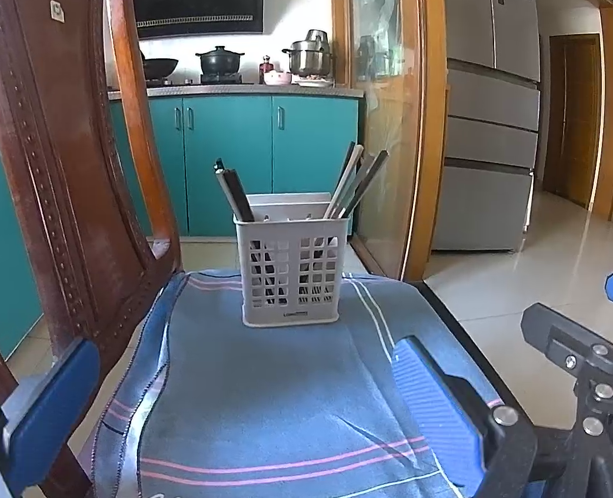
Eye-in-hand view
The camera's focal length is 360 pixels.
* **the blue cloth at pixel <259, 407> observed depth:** 347 mm
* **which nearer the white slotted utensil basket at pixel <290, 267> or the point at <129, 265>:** the point at <129, 265>
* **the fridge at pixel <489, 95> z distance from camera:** 1557 mm
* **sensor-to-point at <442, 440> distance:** 83 mm
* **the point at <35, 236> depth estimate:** 224 mm
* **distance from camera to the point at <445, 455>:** 80 mm
